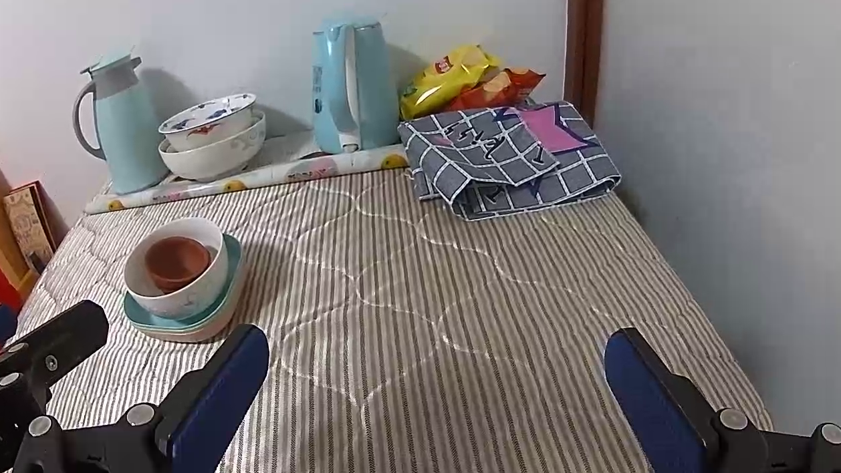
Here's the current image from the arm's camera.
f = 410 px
Input: I'm about to grab the blue kettle @ (356, 99). How wide is it?
Output: 12.6 centimetres
Input: Say how far the cloth @ (434, 416) is from the small dish @ (193, 135).
Output: 51.6 centimetres
Input: Report the depth value at the brown dish @ (174, 262).
Output: 37.7 centimetres
